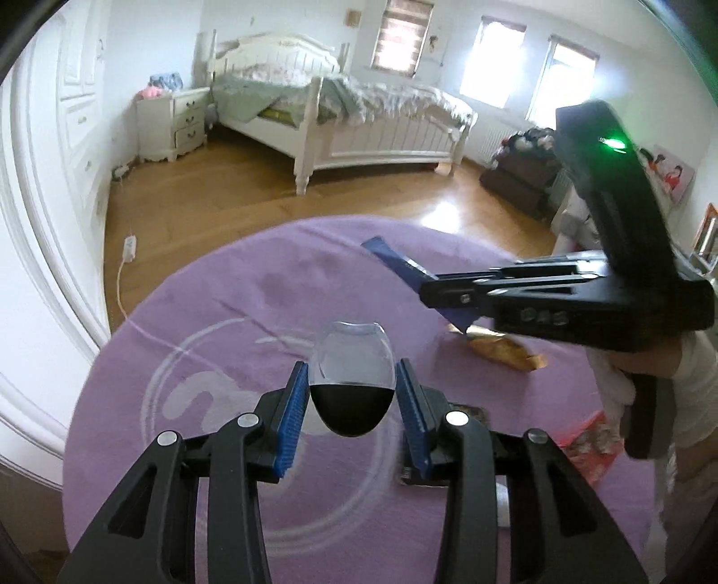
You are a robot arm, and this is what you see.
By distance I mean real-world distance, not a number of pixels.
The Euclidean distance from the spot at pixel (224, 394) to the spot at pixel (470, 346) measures 0.19m.
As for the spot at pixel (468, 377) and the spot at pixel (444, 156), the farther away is the spot at pixel (444, 156).
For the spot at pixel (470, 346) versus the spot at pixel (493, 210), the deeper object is the spot at pixel (493, 210).
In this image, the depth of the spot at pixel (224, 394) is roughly 0.15m.
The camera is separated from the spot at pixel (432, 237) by 0.32m.
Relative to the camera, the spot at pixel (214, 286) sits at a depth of 0.20m.
